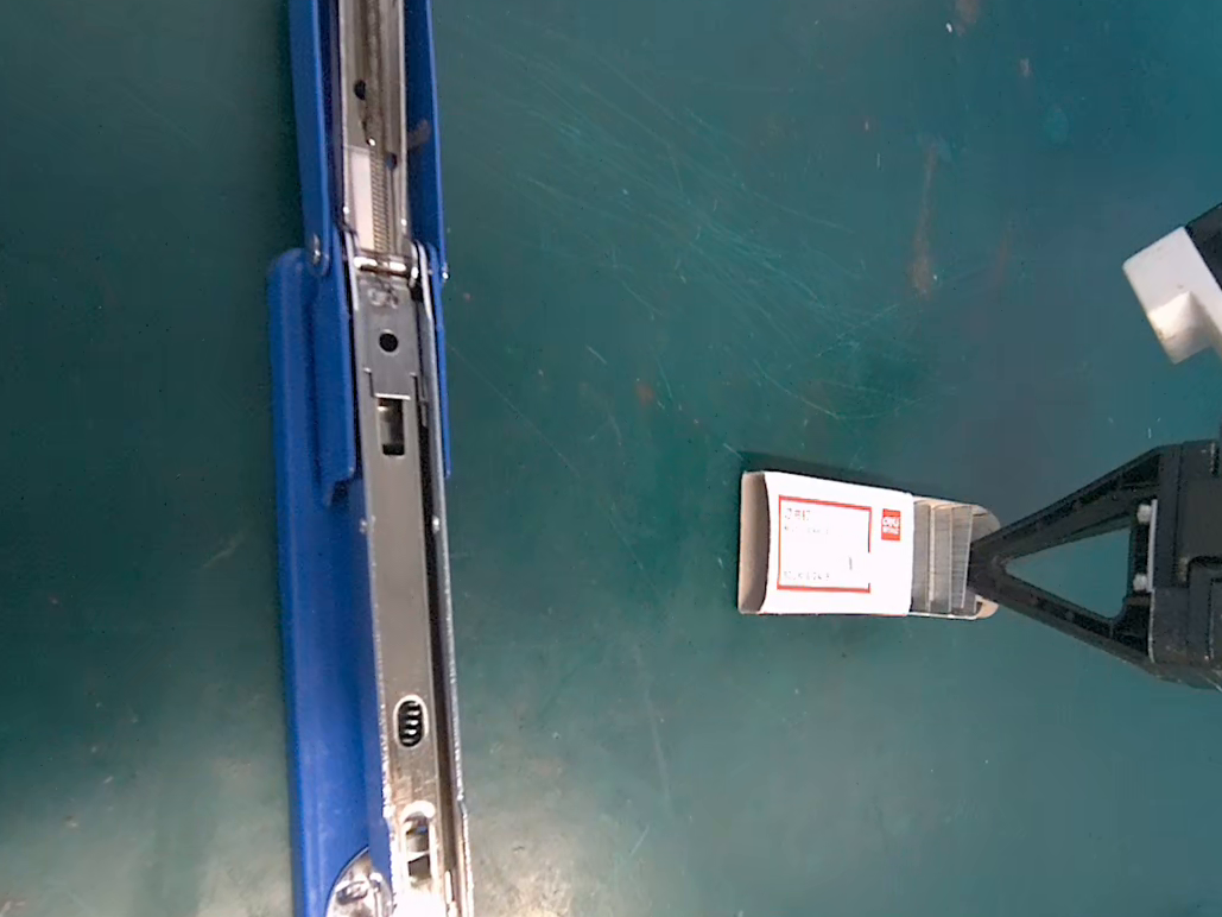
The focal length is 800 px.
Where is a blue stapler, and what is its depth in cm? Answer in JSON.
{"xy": [369, 536], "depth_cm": 14.9}
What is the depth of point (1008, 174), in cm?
32.3
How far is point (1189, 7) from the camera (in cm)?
41.9
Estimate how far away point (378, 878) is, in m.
0.157
